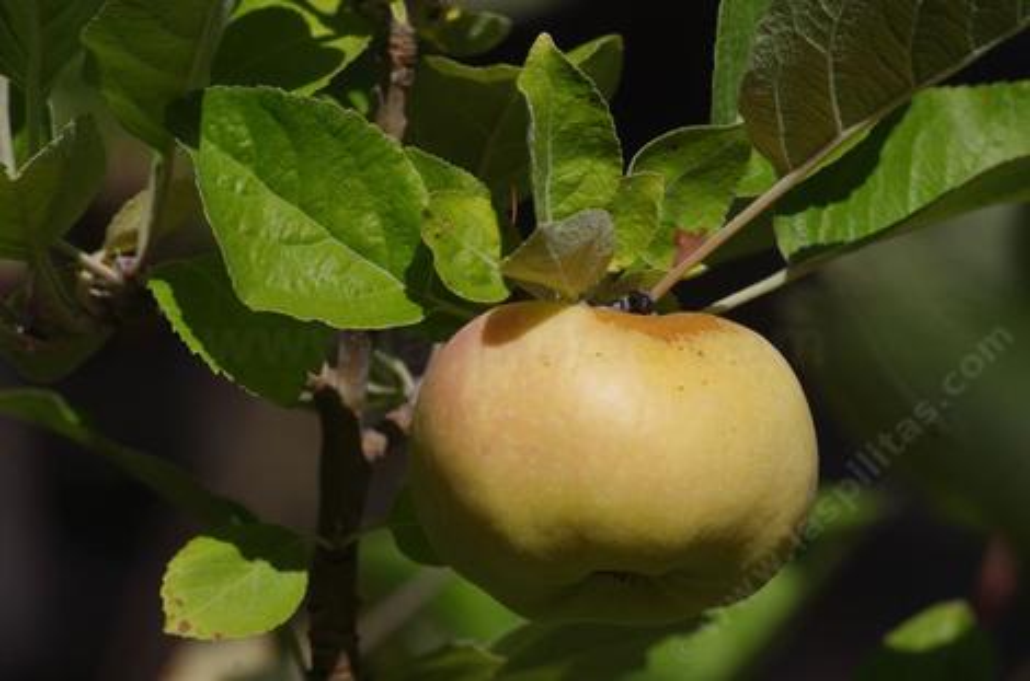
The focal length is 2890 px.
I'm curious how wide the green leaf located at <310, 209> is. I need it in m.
0.039 meters, roughly.
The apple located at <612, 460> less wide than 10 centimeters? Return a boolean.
True
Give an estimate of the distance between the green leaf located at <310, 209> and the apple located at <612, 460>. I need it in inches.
My estimate is 3.3 inches.
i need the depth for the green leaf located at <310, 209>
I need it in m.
I'd say 0.549 meters.
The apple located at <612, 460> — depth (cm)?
About 50.8 centimeters from the camera.
